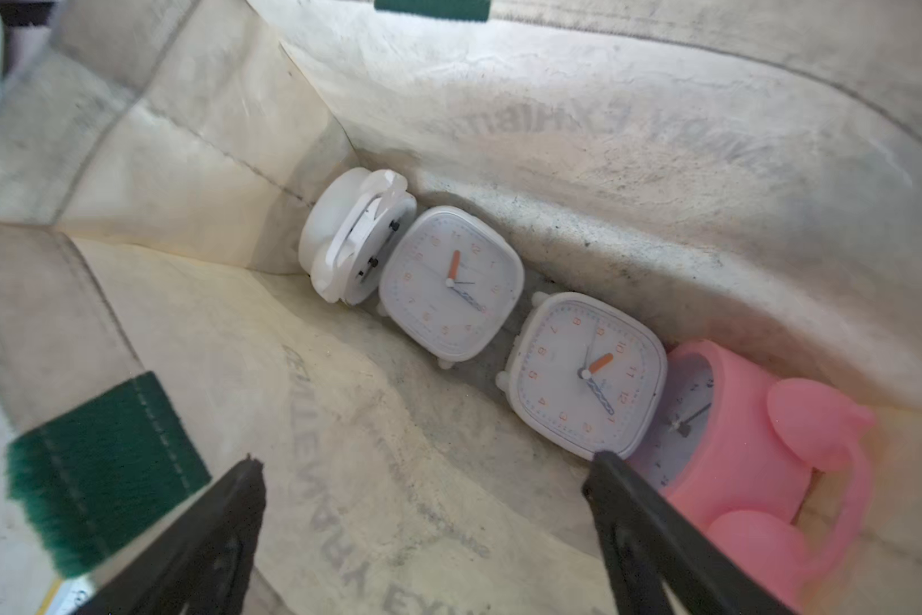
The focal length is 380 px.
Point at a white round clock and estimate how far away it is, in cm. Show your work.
Location: (582, 380)
Opposite edges: (554, 442), (614, 308)
Span in the image = √((614 - 554)² + (442 - 308)²) = 147 px
Actual span ≈ 9.1 cm
Depth = focal length · actual span / span in the image = 380 · 9.1 / 147 = 23.5 cm
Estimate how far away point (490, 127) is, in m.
0.169
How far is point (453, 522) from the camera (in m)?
0.169
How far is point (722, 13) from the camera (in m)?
0.111
